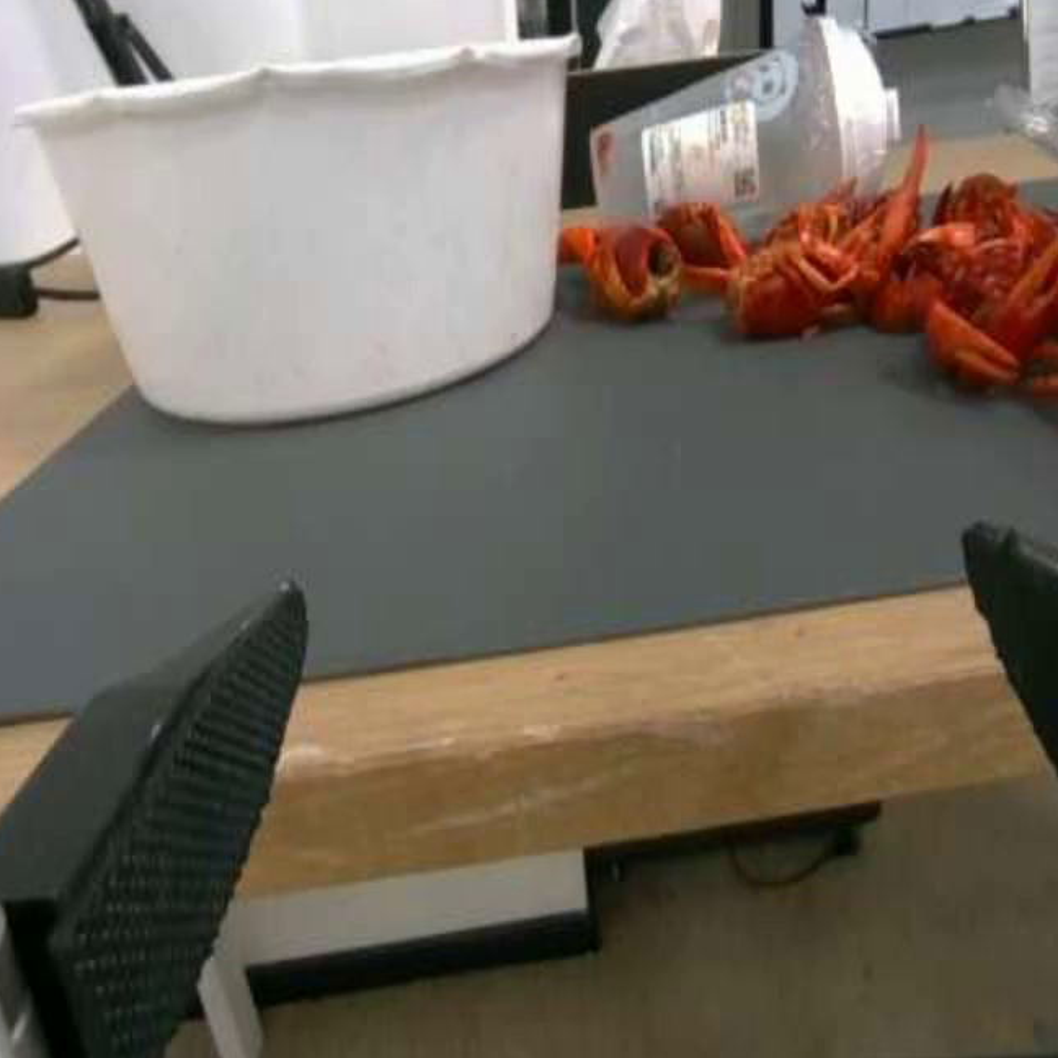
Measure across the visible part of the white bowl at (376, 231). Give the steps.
True size ≈ 17.5 cm
Edge pixels: (91, 265), (557, 210)
Apparent size = √((557 − 91)² + (265 − 210)²) = 469 px
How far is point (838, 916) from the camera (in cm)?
108.9
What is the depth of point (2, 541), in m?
0.238
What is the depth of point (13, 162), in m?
0.709
